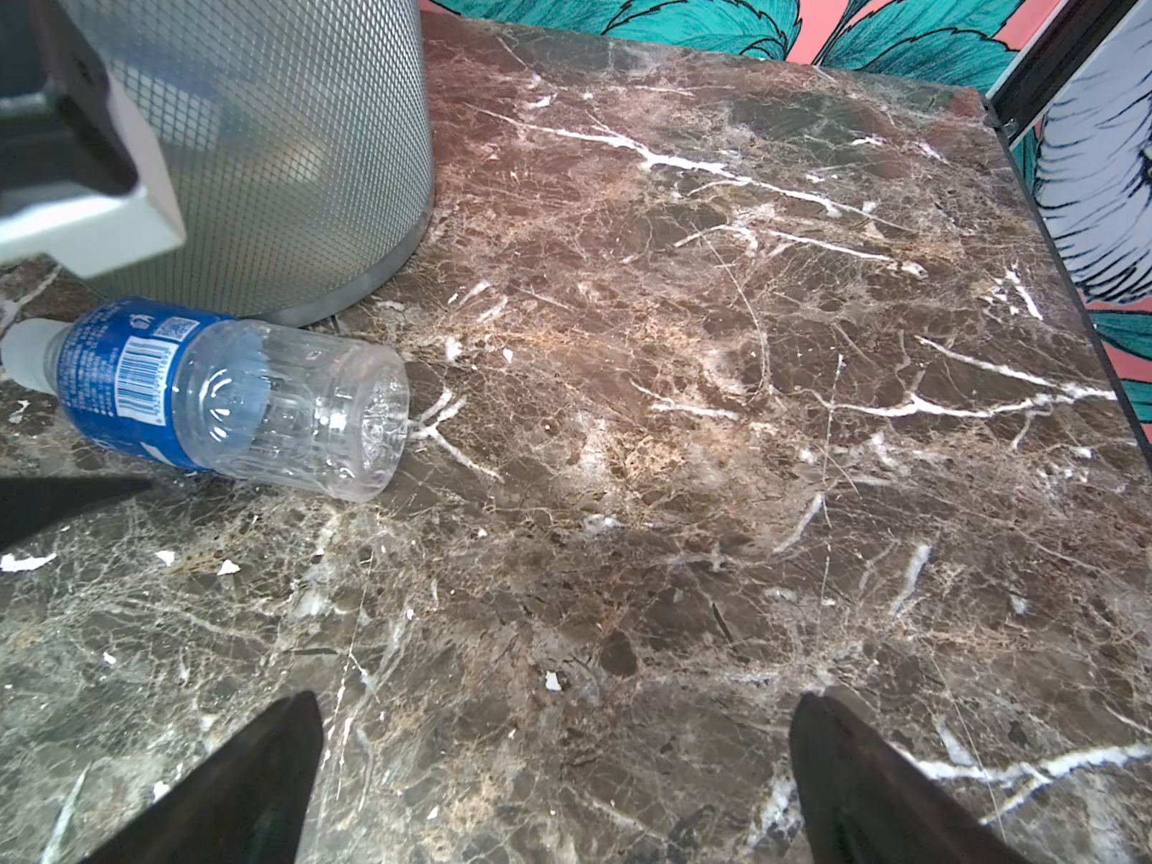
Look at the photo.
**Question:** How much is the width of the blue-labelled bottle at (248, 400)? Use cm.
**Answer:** approx. 5.9 centimetres

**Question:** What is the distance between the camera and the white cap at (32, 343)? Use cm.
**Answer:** approx. 18.6 centimetres

